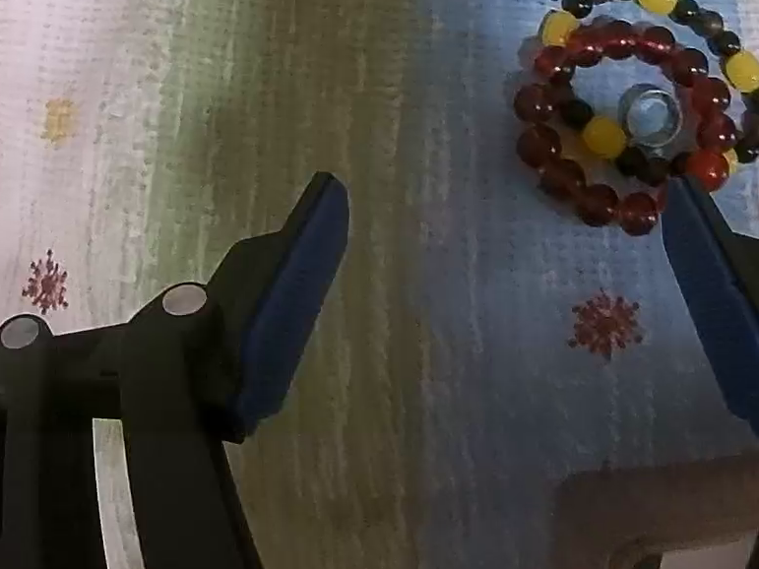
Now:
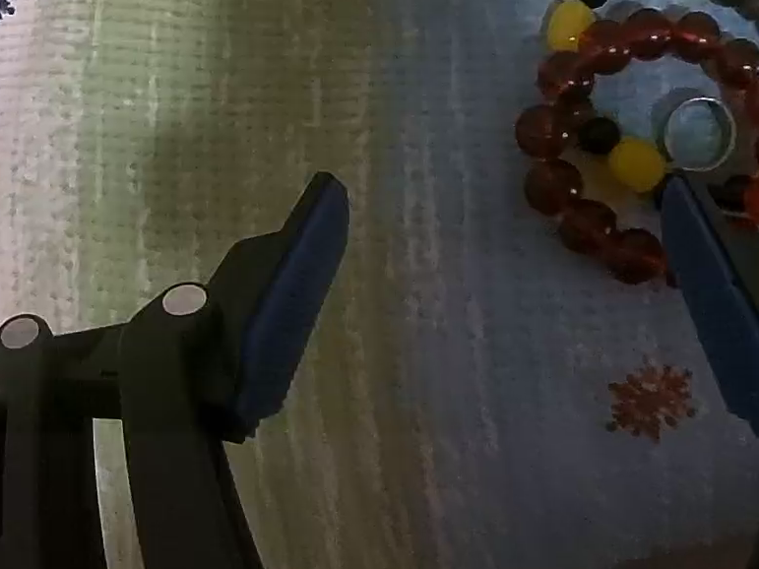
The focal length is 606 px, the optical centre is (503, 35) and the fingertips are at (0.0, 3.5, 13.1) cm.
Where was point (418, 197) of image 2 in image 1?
[436, 146]
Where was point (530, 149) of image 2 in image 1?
[523, 115]
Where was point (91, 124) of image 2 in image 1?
[175, 75]
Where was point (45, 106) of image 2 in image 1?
[137, 58]
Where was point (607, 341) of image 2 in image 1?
[573, 271]
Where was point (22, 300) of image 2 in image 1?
[94, 215]
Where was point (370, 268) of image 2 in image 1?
[395, 195]
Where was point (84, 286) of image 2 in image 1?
[154, 204]
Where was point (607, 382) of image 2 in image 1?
[572, 305]
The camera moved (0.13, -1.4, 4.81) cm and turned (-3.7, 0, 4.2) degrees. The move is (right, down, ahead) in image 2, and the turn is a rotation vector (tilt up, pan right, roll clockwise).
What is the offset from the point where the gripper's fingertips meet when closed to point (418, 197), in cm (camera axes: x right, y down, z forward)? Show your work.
In image 1: (436, 146)
Lens distortion: small
With the camera's turn undone = (436, 146) rotated by (3.7, 0, -4.2) degrees = (443, 111)
Disparity in y = 111 - 197 = -86 px
Pixels from centre = 111 - 35 = 76 px
Depth = (focal length * move down - pixels from centre * move ahead) / disparity = (606 * (-1.4) - 76 * 4.81) / (-86) = (-848.4 - 365.56) / (-86) = -1213.96 / (-86) = 14.1 cm
Right of the camera = (x - centre x) * depth / focal length = (418 - 503) * 14.1 / 606 = -2.0 cm
Down from the camera = (y - centre y) * depth / focal length = (197 - 35) * 14.1 / 606 = 3.8 cm
Offset = (right, down, depth) - fingertips = (-2.0, 3.8, 14.1) - (0.0, 3.5, 13.1) = (-2.0, 0.3, 1.0) cm
If I closed now, would that point be between the fingertips? maybe
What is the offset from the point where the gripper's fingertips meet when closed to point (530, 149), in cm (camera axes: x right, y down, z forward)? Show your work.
In image 1: (523, 115)
Lens distortion: small
With the camera's turn undone = (523, 115) rotated by (3.7, 0, -4.2) degrees = (527, 74)
Disparity in y = 74 - 149 = -75 px
Pixels from centre = 74 - 35 = 39 px
Depth = (focal length * move down - pixels from centre * move ahead) / disparity = (606 * (-1.4) - 39 * 4.81) / (-75) = (-848.4 - 187.59) / (-75) = -1035.99 / (-75) = 13.8 cm
Right of the camera = (x - centre x) * depth / focal length = (530 - 503) * 13.8 / 606 = 0.6 cm
Down from the camera = (y - centre y) * depth / focal length = (149 - 35) * 13.8 / 606 = 2.6 cm
Offset = (right, down, depth) - fingertips = (0.6, 2.6, 13.8) - (0.0, 3.5, 13.1) = (0.6, -0.9, 0.7) cm
If I closed now, would that point be between the fingertips? maybe
